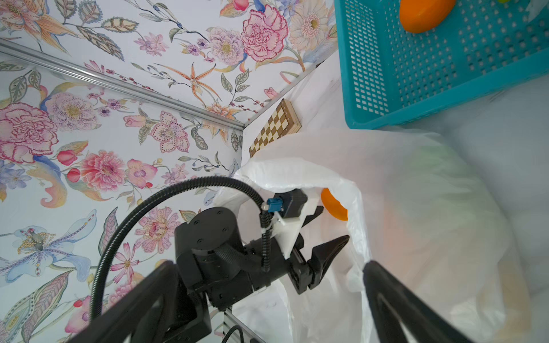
(1) In the camera's view, shifting the gripper which way, right or left, would narrow the sideways gap to the orange seen at (422, 13)?
Solution: right
(2) Turning the photo upside down by spinning it 180 degrees, on which side would the orange seen at (422, 13) appear, right or left?
Solution: left
